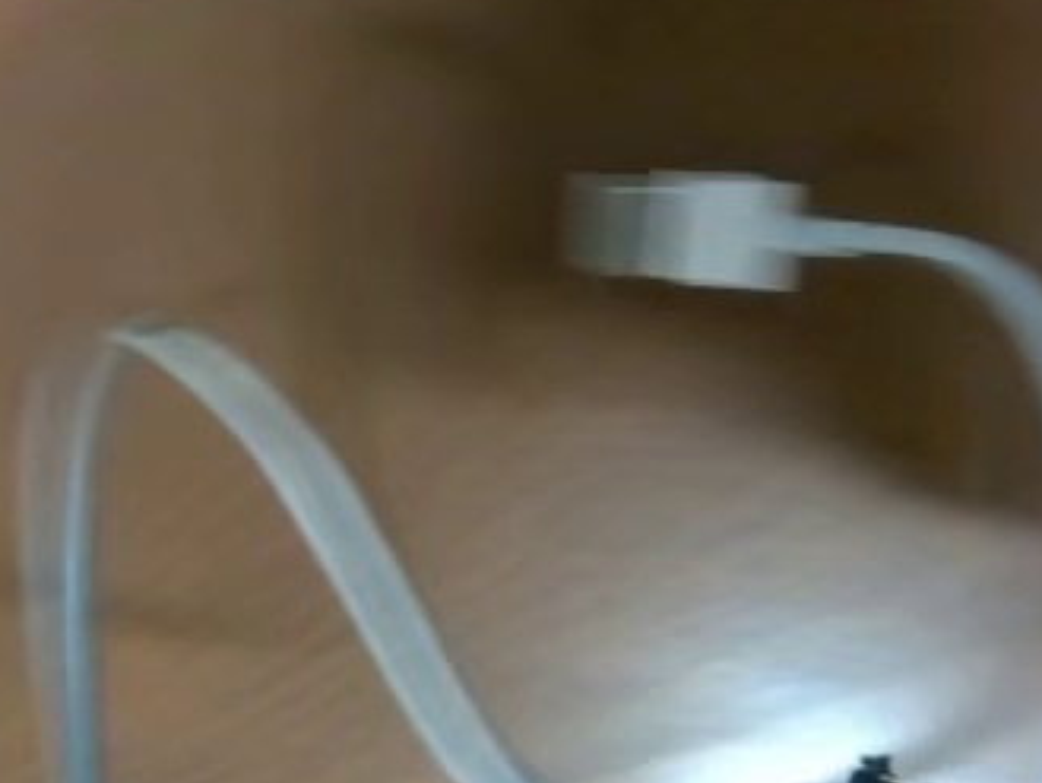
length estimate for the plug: 29 mm
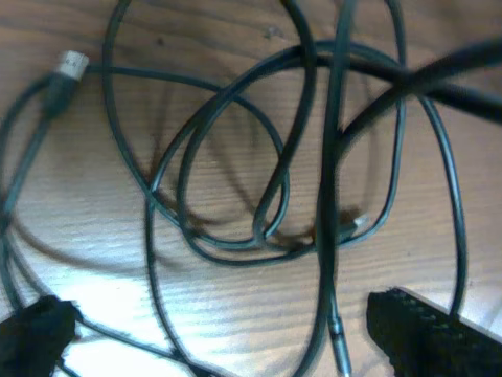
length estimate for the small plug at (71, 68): 37 mm
